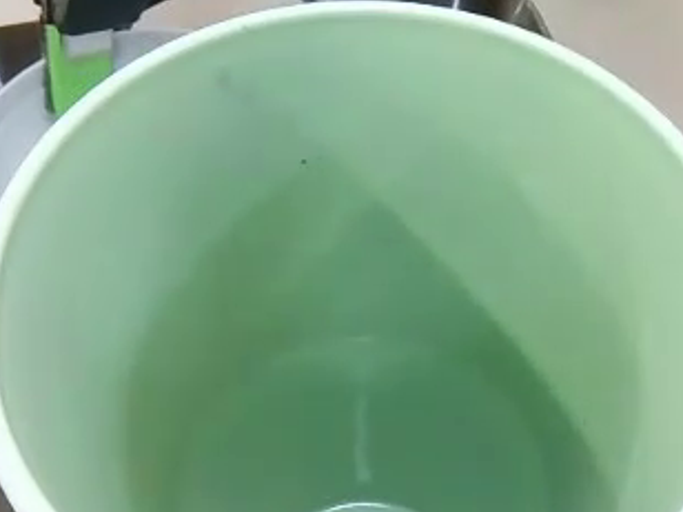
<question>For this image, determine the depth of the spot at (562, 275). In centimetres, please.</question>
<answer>12.6 centimetres</answer>
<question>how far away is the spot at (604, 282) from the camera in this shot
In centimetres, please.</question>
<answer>11.7 centimetres</answer>
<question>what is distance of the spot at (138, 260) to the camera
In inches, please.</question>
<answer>4.8 inches</answer>
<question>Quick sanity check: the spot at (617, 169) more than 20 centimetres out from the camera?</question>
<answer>nope</answer>
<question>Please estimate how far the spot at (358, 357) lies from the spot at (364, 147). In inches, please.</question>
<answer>2.0 inches</answer>
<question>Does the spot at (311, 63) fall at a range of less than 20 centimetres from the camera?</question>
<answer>yep</answer>
